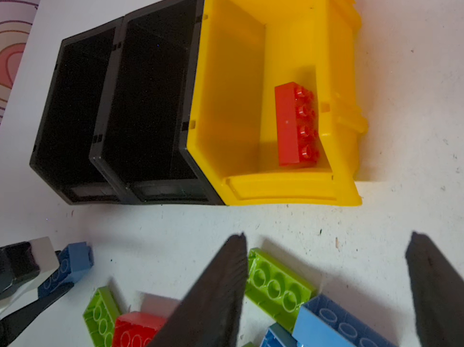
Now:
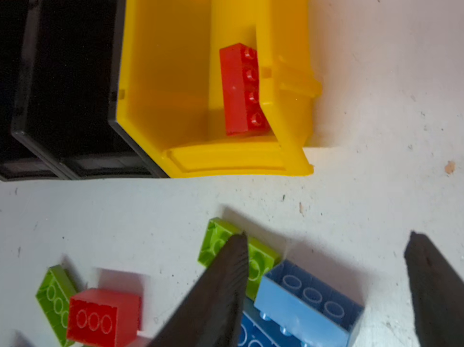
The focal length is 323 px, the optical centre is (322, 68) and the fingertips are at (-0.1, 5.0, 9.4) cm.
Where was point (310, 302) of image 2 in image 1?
[346, 336]
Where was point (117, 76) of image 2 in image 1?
[189, 108]
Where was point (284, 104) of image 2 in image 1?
[340, 136]
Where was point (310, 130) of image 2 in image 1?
[357, 164]
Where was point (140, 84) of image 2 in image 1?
[207, 116]
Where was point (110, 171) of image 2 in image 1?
[168, 197]
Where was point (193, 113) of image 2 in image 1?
[247, 146]
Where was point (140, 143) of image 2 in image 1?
[204, 170]
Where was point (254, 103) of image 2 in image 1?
[306, 136]
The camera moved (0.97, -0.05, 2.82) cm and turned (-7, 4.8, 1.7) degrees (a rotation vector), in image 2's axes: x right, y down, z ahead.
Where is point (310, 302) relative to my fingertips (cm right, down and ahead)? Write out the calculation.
In image 1: (346, 336)
Lens distortion: small
Corrected for the turn = (346, 336) rotated by (7, -4.8, -1.7) degrees = (325, 274)
Parallax in y = 274 − 302 = -28 px
Pixels from centre = 274 − 68 = 206 px
Depth = (focal length × move down − pixels from centre × move ahead) ÷ parallax = (323 × (-0.05) − 206 × 2.82) ÷ (-28) = (-16.15 − 580.92) ÷ (-28) = -597.07 ÷ (-28) = 21.3 cm
Right of the camera ≈ -0.8 cm
Down from the camera ≈ 14.5 cm
Offset = (right, down, depth) − fingertips = (-0.8, 14.5, 21.3) − (-0.1, 5.0, 9.4) = (-0.7, 9.5, 11.9) cm
If I closed now, would that point be between the fingertips? no
